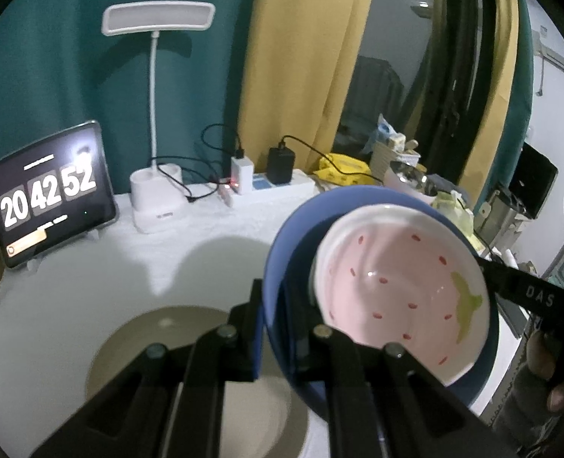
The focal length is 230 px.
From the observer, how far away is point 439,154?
36.88 inches

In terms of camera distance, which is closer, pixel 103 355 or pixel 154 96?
pixel 103 355

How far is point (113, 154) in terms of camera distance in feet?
1.055

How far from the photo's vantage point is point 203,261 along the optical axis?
12.18 inches

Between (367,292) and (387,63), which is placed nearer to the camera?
(367,292)

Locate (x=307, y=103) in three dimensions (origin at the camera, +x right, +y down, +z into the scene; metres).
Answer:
(0.051, -0.244, 0.406)

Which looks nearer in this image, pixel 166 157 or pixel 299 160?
pixel 166 157

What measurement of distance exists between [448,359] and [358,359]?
0.090 meters

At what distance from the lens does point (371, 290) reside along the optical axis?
156mm

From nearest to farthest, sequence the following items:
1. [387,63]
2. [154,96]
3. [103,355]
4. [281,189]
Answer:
[103,355] < [154,96] < [281,189] < [387,63]

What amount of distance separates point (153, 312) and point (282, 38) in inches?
16.86

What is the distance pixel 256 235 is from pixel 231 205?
3.39 inches

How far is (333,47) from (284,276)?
0.422m

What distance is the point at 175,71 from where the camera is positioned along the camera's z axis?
284 mm

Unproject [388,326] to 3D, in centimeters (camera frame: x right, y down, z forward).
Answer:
(7.6, 6.9, 14.2)

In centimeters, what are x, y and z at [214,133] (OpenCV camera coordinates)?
(-13.1, -18.8, 41.6)

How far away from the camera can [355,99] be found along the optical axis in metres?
0.906

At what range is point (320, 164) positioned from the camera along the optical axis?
0.500 meters

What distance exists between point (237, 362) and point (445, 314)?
14.5cm

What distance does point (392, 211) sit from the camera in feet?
0.493

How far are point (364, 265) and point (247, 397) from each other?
16.7 centimetres

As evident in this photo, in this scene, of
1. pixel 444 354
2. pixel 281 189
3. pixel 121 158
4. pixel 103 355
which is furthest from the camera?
pixel 281 189

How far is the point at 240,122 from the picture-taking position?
395 millimetres
